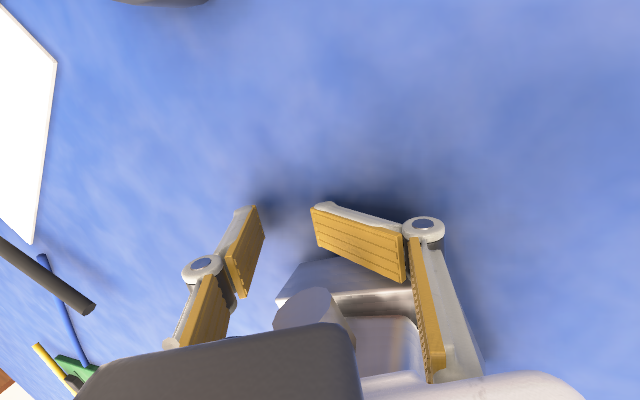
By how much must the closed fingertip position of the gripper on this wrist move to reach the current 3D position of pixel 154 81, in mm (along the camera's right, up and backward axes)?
(-89, 85, -5)

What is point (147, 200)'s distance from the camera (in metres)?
0.24

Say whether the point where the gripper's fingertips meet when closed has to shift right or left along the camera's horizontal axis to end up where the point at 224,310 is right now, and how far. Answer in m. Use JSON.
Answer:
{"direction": "left", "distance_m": 0.031}

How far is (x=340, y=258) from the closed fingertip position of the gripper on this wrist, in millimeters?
30

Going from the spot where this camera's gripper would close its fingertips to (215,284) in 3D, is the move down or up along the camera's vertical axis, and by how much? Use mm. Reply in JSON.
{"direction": "down", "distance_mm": 19}

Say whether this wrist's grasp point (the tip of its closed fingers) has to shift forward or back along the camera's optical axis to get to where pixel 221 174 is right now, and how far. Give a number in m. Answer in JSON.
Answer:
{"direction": "forward", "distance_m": 0.019}

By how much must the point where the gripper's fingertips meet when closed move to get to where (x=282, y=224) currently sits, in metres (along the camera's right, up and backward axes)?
(-0.015, -0.001, -0.019)

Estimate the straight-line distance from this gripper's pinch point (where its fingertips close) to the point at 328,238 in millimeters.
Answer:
19

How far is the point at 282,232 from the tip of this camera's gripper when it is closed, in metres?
0.03

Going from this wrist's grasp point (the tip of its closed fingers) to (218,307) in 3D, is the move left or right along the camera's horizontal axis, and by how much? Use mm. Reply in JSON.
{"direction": "left", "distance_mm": 31}

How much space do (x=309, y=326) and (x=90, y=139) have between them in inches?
10.54

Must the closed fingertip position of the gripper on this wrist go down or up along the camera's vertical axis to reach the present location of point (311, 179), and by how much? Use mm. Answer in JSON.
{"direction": "up", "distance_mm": 26}

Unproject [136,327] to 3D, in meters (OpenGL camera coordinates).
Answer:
(-0.231, -0.161, -0.377)

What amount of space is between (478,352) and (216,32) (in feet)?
0.72

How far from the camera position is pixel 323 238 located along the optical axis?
0.541 ft

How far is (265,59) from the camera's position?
5.64 inches

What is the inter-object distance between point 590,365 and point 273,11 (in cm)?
23.0

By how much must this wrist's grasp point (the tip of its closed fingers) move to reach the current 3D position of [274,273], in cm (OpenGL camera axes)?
(-2.4, -3.8, -4.5)

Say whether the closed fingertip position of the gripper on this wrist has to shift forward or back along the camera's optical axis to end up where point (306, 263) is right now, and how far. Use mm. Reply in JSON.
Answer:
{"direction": "forward", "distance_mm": 22}

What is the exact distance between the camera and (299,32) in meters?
0.13
